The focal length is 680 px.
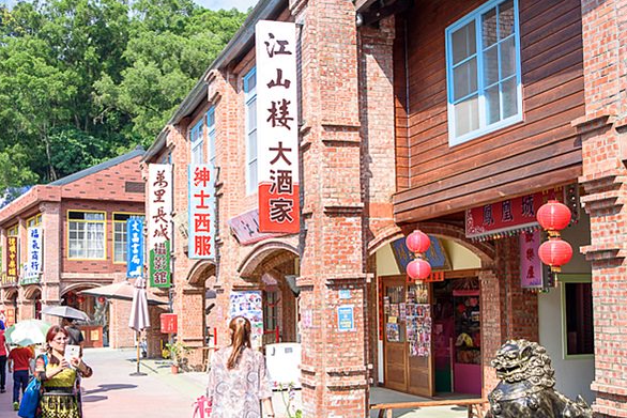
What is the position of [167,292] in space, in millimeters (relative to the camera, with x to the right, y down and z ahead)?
(-4647, 2648, 21123)

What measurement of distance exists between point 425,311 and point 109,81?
3175 cm

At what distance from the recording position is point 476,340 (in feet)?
42.6

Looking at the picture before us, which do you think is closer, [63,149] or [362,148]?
[362,148]

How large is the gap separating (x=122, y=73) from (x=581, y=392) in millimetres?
35494

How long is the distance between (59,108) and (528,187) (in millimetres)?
36856

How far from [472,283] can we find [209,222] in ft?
20.3

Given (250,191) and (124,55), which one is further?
(124,55)

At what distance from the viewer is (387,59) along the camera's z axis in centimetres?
1081

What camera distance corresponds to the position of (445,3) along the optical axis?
33.3 ft

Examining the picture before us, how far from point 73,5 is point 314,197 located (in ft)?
125

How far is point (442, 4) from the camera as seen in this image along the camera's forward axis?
1021 centimetres

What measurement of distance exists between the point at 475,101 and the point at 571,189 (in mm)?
1815

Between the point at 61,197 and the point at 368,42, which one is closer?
the point at 368,42

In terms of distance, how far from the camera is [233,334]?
5.80 m

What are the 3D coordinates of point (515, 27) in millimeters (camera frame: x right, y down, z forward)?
(2405, -2185, 8848)

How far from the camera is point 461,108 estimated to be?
32.0 ft

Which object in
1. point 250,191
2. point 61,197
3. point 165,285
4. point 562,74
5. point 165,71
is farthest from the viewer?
point 165,71

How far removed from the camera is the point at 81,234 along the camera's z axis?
92.9 feet

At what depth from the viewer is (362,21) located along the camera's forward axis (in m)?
10.5

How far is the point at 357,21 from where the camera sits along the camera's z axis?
10421 mm

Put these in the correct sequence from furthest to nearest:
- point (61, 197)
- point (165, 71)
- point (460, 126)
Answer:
1. point (165, 71)
2. point (61, 197)
3. point (460, 126)

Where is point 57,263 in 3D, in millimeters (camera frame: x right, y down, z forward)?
(-10707, 2251, 27289)
